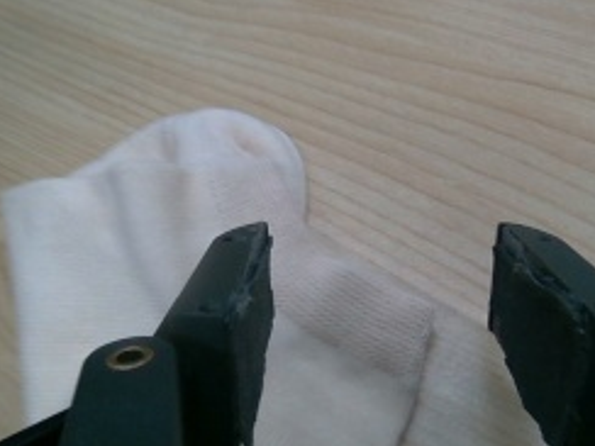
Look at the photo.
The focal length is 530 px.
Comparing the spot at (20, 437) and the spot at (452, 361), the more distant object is the spot at (452, 361).
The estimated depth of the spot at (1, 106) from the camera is 200 millimetres.
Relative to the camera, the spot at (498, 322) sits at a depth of 93 millimetres.
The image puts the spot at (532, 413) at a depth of 79 millimetres.
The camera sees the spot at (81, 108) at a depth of 191 millimetres.
